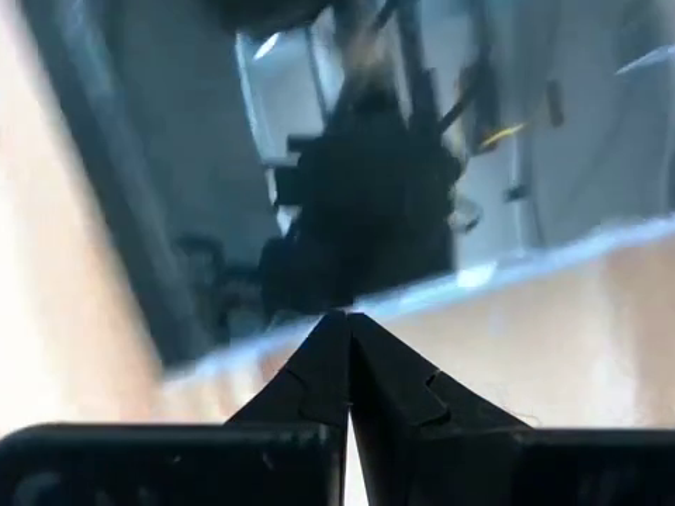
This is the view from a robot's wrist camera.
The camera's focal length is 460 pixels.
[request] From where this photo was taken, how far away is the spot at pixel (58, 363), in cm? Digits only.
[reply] 12.2
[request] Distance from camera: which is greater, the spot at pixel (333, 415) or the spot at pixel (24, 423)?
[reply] spot at pixel (24, 423)
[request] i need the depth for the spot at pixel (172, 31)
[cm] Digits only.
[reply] 12.0
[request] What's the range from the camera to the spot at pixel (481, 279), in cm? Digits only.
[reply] 13.2
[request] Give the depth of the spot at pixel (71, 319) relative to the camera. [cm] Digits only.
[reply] 12.1
